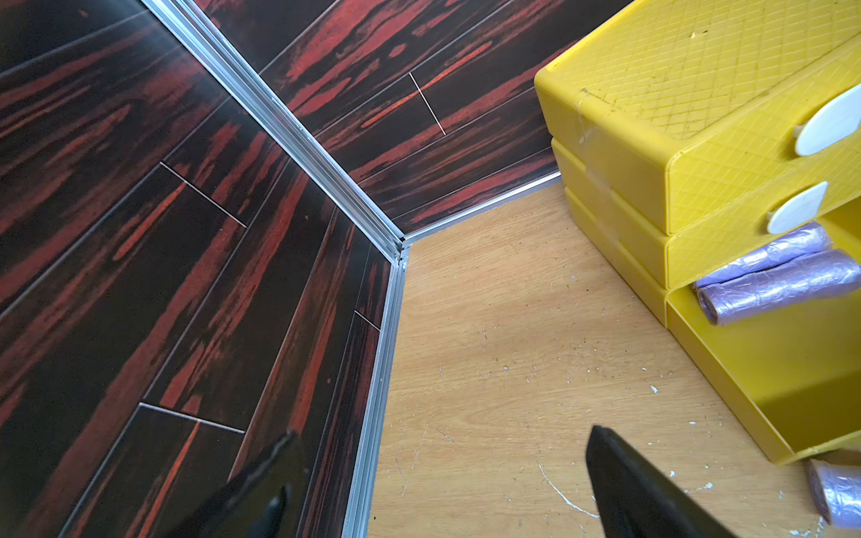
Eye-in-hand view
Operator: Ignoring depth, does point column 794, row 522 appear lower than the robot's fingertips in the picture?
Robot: Yes.
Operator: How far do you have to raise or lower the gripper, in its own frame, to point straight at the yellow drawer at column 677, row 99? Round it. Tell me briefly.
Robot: That's 9 cm up, gripper frame.
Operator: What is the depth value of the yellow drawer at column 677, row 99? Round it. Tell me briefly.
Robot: It's about 21 cm away.
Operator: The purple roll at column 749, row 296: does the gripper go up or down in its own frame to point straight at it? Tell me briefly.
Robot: Move down.
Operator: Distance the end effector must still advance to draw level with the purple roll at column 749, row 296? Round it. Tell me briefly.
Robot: 18 cm along the approach axis.
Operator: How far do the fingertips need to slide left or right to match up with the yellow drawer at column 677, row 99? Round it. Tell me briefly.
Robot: That's 16 cm to the right.
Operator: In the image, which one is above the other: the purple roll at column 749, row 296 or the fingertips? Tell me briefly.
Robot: In the image, the purple roll at column 749, row 296 is above the fingertips.
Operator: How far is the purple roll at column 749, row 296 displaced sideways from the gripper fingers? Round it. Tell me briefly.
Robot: 28 cm to the right, more or less.
